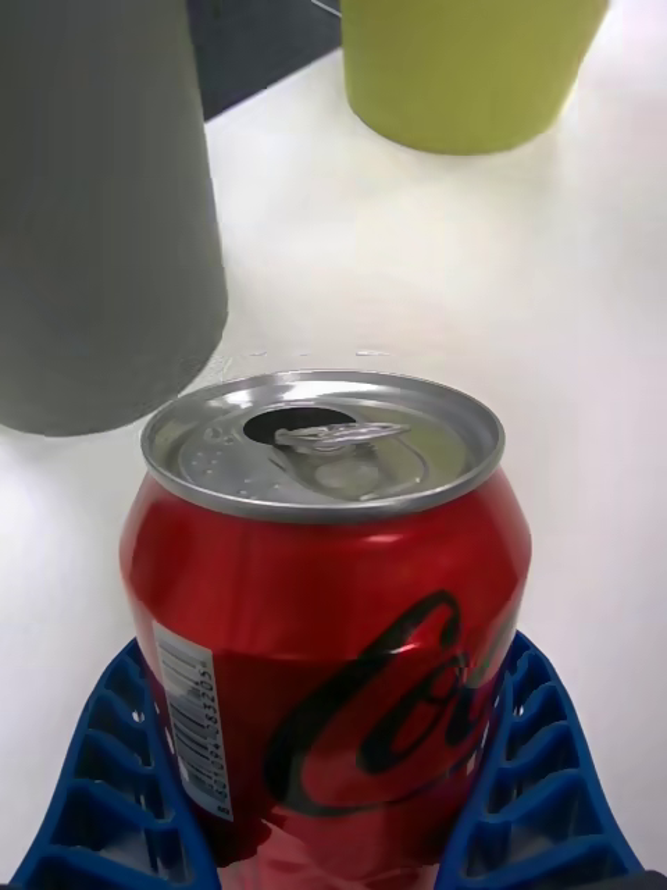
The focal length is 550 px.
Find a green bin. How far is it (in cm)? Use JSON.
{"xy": [430, 75], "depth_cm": 32.4}
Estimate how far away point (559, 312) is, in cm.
30.9
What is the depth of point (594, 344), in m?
0.300
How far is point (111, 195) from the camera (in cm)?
17.4
